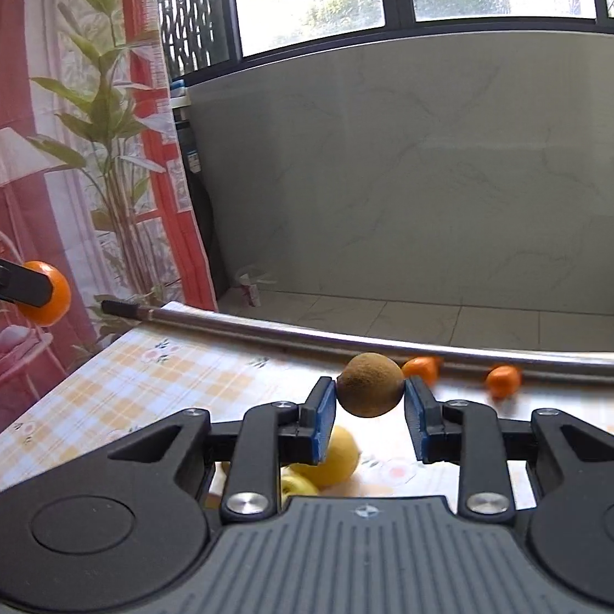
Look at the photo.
Would moving the yellow lemon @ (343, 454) a bit to the left, as the camera sees it, bring it sideways closer to the orange @ (505, 379)? Answer in JSON.
=> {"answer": "no"}
Seen from the camera, does reaching the brown round fruit @ (371, 382) from its left put the hand between the orange @ (505, 379) and the brown round fruit @ (371, 382)? Answer in JSON.
=> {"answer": "no"}
Would the yellow lemon lead if the yellow lemon and the brown round fruit @ (371, 382) got reeled in toward the camera together? Answer in JSON.
=> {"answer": "no"}
Would the lens need a longer focus distance for the brown round fruit @ (371, 382) than for the orange @ (505, 379)? Answer in JSON.
=> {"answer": "no"}
